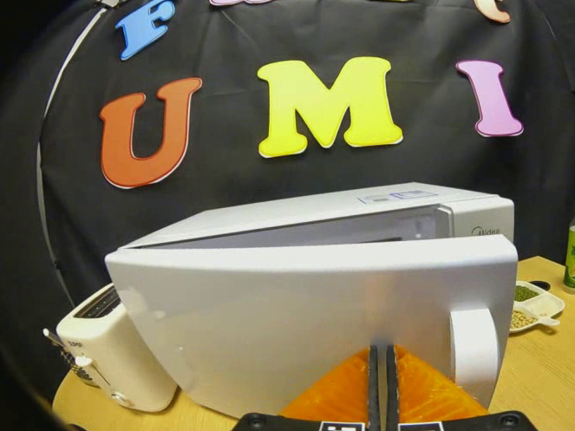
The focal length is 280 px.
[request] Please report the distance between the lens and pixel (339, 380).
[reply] Approximately 10.0 centimetres.
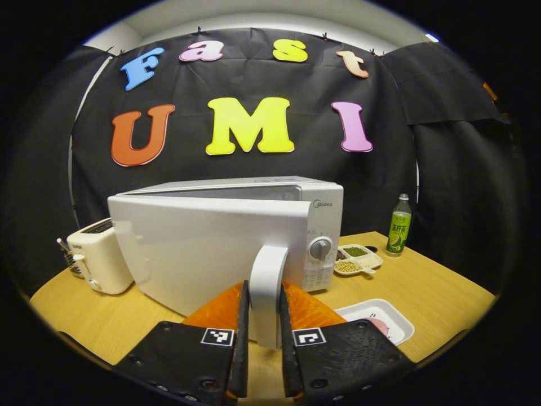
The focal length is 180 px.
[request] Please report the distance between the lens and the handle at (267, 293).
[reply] Approximately 10.7 centimetres.
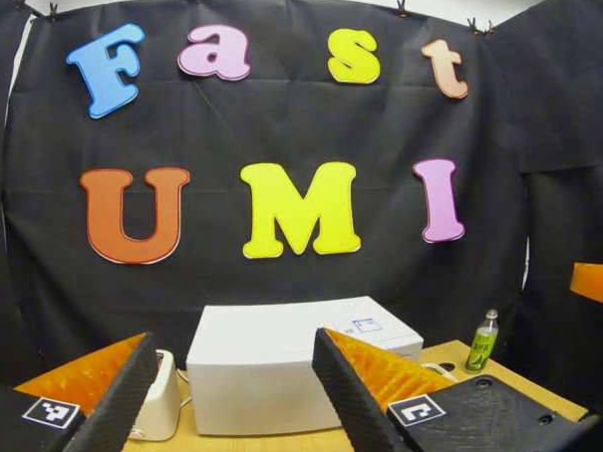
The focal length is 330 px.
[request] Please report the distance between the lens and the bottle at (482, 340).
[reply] Approximately 62.1 centimetres.
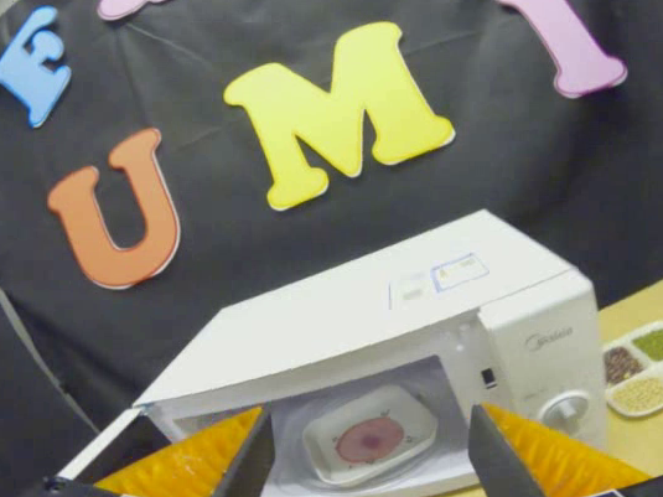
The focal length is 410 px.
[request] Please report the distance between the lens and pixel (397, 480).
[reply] Approximately 34.9 centimetres.
